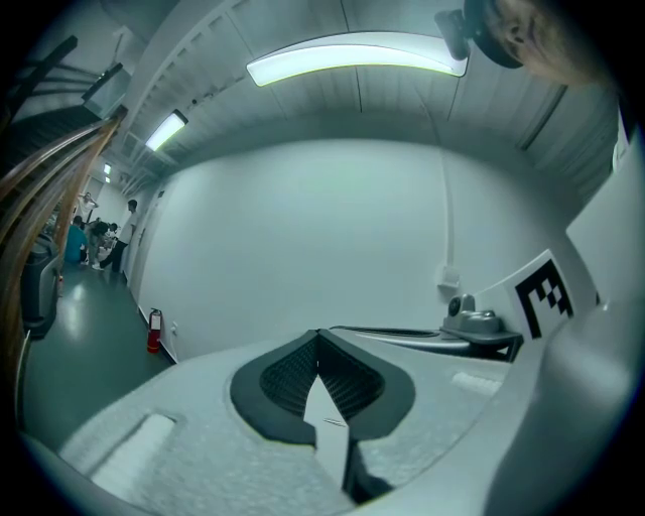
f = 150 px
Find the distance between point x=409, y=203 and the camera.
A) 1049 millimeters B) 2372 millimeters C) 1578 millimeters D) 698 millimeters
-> D
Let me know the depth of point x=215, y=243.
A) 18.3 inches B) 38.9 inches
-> B
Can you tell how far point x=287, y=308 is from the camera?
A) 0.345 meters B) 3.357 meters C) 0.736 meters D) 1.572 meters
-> C
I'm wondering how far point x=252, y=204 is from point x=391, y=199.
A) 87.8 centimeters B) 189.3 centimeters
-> A
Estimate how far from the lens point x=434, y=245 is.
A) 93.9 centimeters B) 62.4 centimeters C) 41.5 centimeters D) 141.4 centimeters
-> B
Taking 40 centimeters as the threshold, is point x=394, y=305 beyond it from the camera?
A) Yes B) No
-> A
